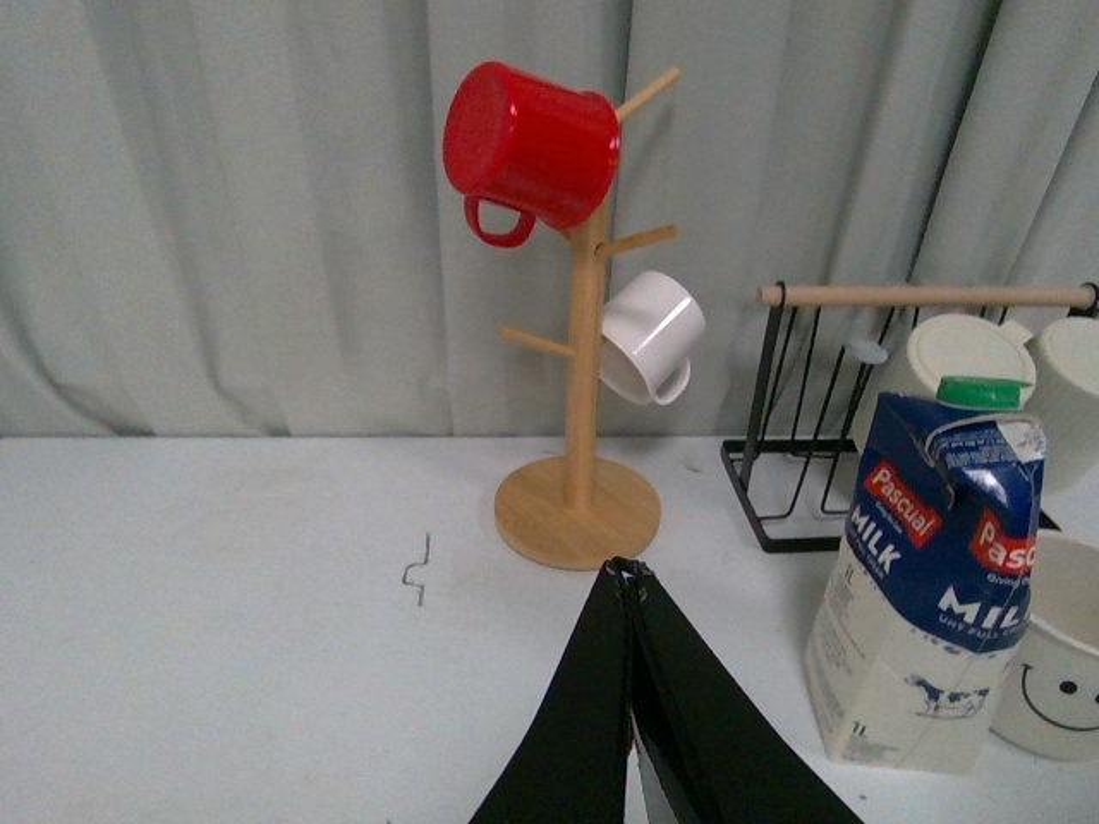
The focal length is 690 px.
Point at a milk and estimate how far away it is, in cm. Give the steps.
Location: (935, 582)
Opposite edges: (836, 559), (1031, 615)
Size in pixels = sqrt((1031 - 836)^2 + (615 - 559)^2) = 203 px
True size ≈ 9.1 cm
Distance from the camera = focal length * true size / size in pixels = 690 * 9.1 / 203 = 30.9 cm
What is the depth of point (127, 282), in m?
0.497
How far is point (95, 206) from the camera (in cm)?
46.4
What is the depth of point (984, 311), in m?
0.492
